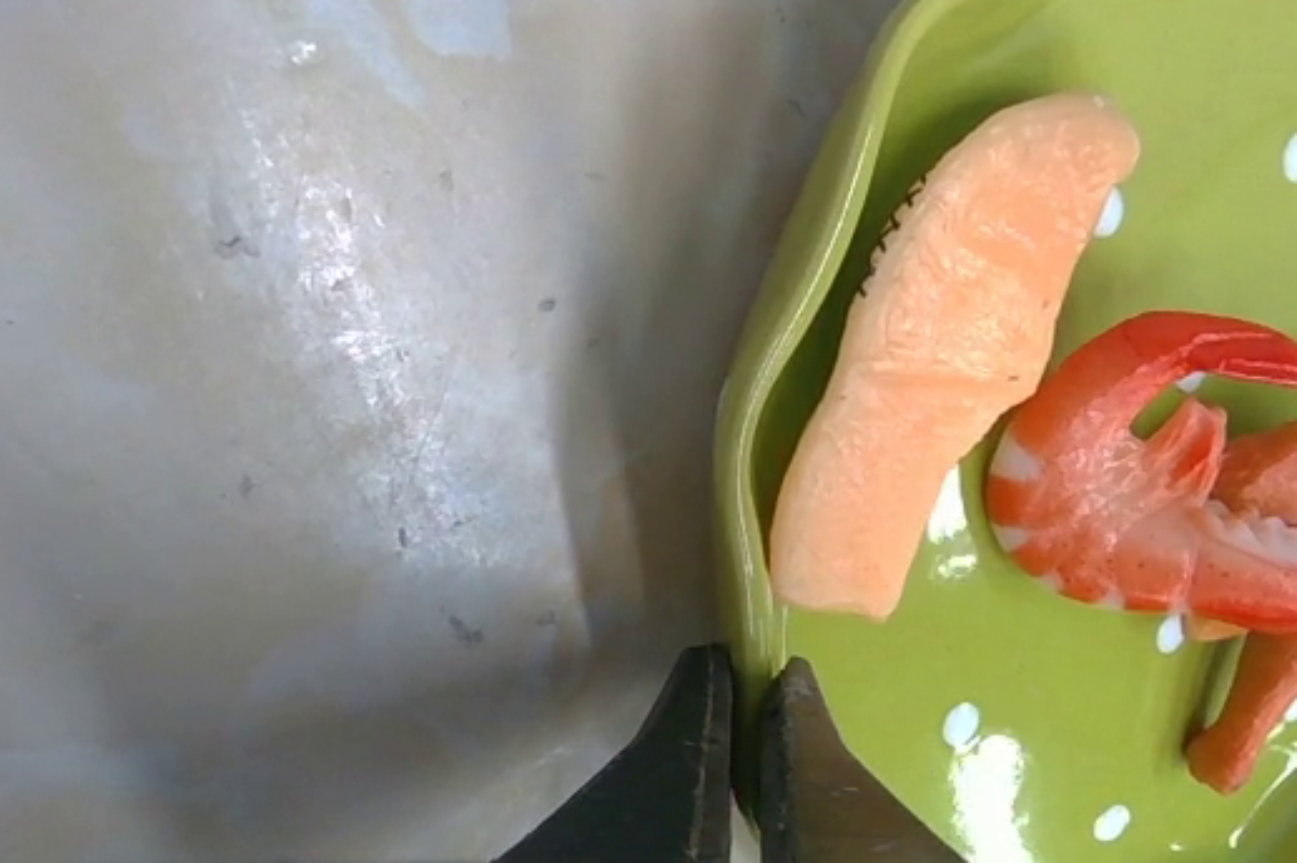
The maximum extent of the salmon slice at [949, 329] is roughly 0.070 m.
The Euclidean distance from the shrimp at [1112, 525] to the salmon slice at [949, 329] measures 0.042 m.
